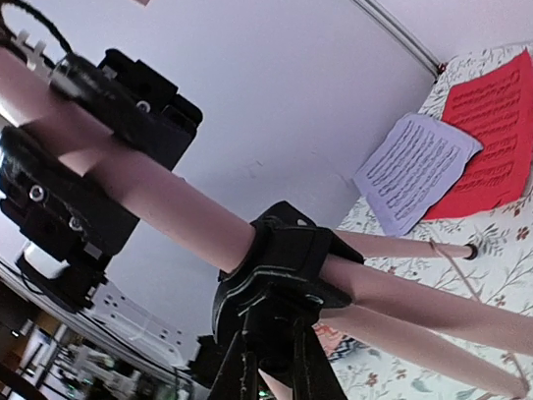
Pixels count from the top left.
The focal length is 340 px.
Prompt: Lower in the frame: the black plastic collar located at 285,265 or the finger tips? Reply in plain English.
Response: In the frame, the finger tips appear lower than the black plastic collar located at 285,265.

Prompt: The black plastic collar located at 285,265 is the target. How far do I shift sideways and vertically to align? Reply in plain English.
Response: 0.3 cm to the right and 2.3 cm up in the tool frame.

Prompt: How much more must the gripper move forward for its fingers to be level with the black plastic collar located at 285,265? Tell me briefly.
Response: 1.0 cm along the approach axis.

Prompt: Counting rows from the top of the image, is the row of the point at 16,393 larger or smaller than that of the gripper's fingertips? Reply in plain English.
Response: The row number is larger for the point at 16,393.

